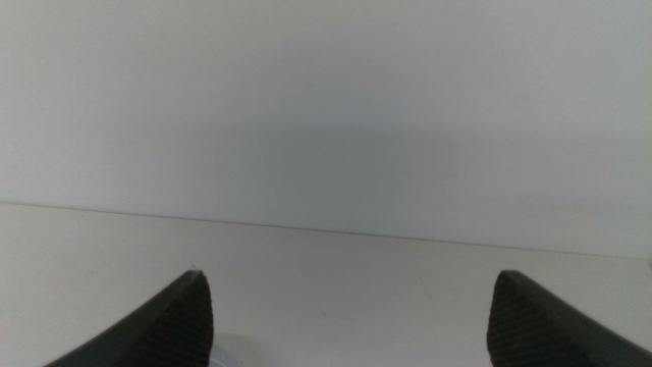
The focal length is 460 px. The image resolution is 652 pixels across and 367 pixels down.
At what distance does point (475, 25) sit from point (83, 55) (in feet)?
1.50

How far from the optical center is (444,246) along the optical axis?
24.87 inches

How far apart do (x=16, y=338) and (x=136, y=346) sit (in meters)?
0.61

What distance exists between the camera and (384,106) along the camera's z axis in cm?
52.8

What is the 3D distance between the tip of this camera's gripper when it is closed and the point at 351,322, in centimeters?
44.3

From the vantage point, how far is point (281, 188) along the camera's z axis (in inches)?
24.97

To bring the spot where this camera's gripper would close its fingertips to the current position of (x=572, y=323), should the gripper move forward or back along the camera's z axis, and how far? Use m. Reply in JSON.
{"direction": "back", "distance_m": 0.030}

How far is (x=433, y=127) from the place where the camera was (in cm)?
53.1

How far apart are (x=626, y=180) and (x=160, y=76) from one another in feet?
1.82

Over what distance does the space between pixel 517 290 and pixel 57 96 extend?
0.66 m

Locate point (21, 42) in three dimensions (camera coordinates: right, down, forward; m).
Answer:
(-0.372, -0.180, 0.577)

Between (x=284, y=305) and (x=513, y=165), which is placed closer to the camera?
(x=513, y=165)

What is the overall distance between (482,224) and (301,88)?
0.958 feet

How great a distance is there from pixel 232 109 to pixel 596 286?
1.617 feet

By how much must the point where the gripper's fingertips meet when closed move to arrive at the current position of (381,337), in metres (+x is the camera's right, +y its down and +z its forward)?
(0.063, 0.140, 0.403)

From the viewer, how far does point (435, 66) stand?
1.606 ft

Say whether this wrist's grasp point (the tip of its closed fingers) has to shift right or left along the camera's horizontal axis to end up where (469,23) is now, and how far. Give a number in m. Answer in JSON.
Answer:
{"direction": "right", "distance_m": 0.143}

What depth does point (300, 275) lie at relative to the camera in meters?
0.61

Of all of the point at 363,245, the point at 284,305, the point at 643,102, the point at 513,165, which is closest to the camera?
the point at 643,102

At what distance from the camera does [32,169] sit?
0.72 meters

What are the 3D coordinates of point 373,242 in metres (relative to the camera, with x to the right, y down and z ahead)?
(0.077, 0.079, 0.650)

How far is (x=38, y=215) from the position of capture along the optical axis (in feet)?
2.54

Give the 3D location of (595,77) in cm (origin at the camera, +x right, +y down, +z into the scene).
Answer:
(27.6, -10.8, 46.3)

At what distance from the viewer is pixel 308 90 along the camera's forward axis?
534 mm

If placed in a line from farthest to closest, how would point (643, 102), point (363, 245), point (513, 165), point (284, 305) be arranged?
point (363, 245)
point (284, 305)
point (513, 165)
point (643, 102)

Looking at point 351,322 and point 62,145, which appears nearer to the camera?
point 351,322

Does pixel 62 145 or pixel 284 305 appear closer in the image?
pixel 284 305
